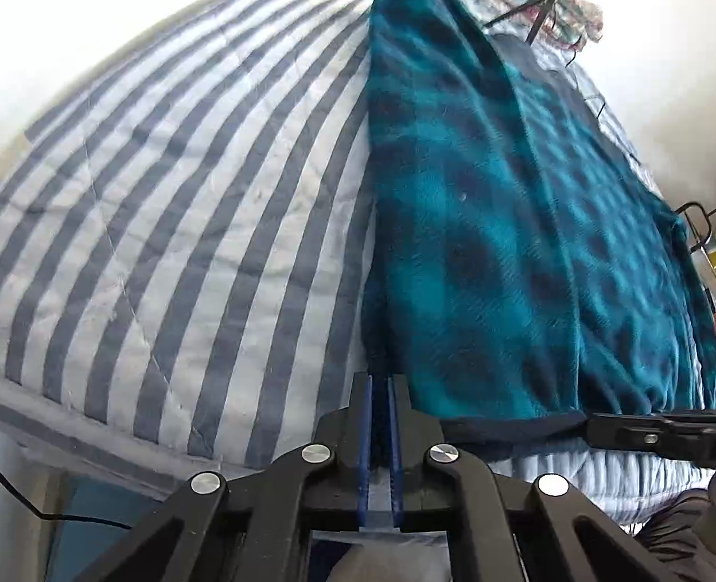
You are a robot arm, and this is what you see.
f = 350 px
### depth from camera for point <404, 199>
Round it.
20 centimetres from the camera.

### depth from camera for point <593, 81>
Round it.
135 centimetres from the camera.

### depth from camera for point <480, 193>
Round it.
22 centimetres from the camera.

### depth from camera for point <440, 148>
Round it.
23 centimetres from the camera.

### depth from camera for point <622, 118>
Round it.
147 centimetres from the camera.

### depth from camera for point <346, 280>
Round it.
17 centimetres from the camera.

